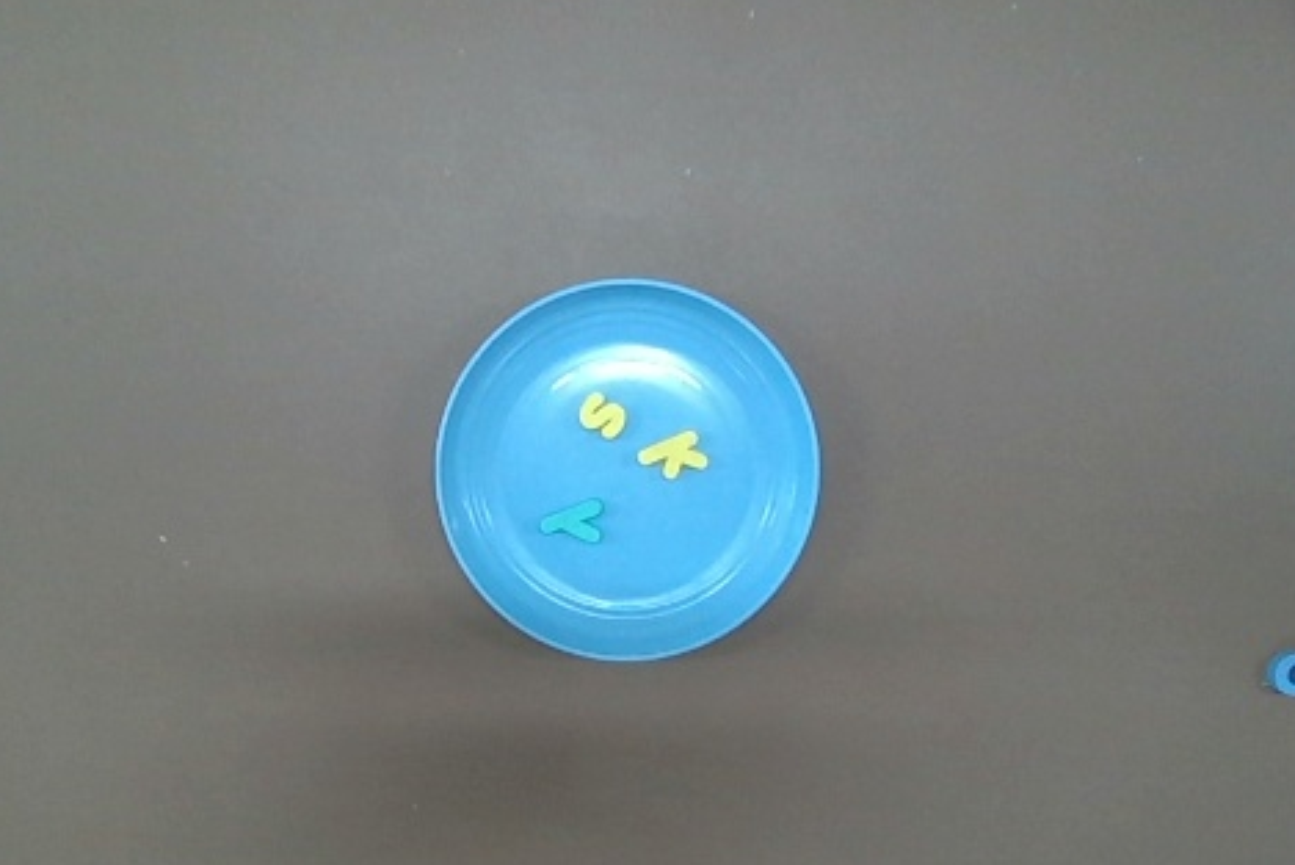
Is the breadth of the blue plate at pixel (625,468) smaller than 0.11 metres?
no
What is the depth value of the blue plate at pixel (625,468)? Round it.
0.57 metres
